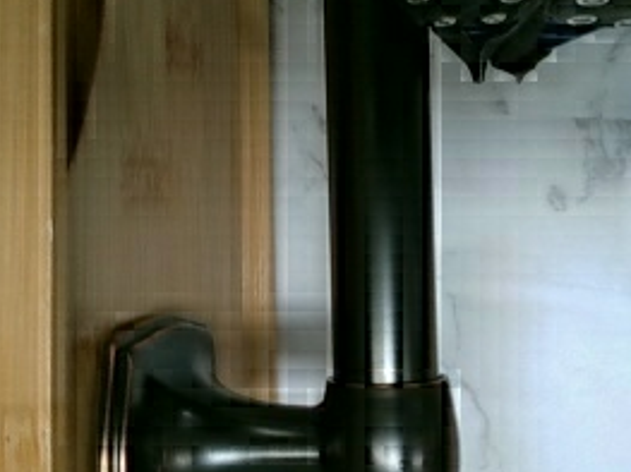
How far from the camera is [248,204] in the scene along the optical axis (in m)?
0.207

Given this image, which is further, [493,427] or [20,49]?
[493,427]

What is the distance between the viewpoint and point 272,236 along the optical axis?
0.706ft

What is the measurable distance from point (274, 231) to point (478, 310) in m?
0.062

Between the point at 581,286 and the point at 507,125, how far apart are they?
4.7 centimetres

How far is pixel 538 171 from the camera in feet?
0.642

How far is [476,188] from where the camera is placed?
0.657 feet

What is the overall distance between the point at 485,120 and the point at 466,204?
0.077 feet

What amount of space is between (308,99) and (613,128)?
0.084 meters

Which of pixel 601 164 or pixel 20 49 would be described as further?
pixel 601 164

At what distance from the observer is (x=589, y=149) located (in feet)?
0.631

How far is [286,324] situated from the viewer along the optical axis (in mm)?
215

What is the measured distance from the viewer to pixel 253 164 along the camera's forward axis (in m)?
0.210

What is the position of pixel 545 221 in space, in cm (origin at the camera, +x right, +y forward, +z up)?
(6.2, 19.6, 0.4)

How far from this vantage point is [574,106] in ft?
0.635

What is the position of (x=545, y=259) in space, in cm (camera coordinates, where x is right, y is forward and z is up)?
(6.2, 19.6, -0.6)

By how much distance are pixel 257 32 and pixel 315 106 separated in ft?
0.088

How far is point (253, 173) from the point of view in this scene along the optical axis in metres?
0.210

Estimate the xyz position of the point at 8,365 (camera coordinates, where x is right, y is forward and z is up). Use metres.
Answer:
(-0.044, 0.110, -0.019)

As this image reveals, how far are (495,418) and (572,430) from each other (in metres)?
0.020
